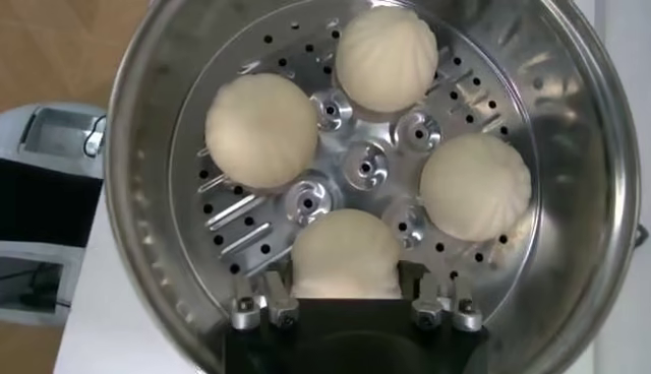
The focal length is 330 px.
Give me the range from the camera to the spot at [448, 52]. Report lengths in centimeters. Reply in plain English.
I'd say 26.7 centimetres.
Looking at this photo, what's the depth of the spot at [53, 122] (centimeters)? Reply in plain English.
Around 90.1 centimetres.
Need depth of the spot at [257, 55] from the camera. Report lengths in centimeters. Reply in plain English.
Its depth is about 25.6 centimetres.
The spot at [418, 193] — depth (centimeters)? Reply in plain English.
Its depth is about 24.5 centimetres.
How far away from the viewer does the spot at [178, 229] sit (centimeters)? Reply in plain English.
22.6 centimetres or so.
depth check: the spot at [324, 28] beyond the spot at [630, 193]? (yes/no)
yes
Please determine how far apart the spot at [257, 55] and the spot at [448, 52] are. Report lengths in centimeters. Reply in plain English.
That's roughly 15.1 centimetres.
What distance is there between the spot at [178, 229] and the spot at [630, 193] (centimeters)? Reply in plain English.
About 27.3 centimetres apart.
